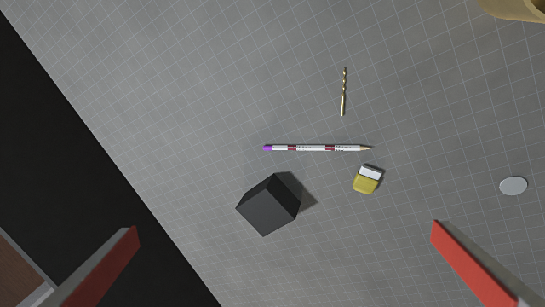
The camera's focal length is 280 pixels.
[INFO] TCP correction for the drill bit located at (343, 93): Right by 7.5 cm, then up by 1.7 cm.
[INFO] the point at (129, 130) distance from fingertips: 44.0 cm.
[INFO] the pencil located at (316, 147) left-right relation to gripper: Right.
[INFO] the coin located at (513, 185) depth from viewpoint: 32.6 cm.
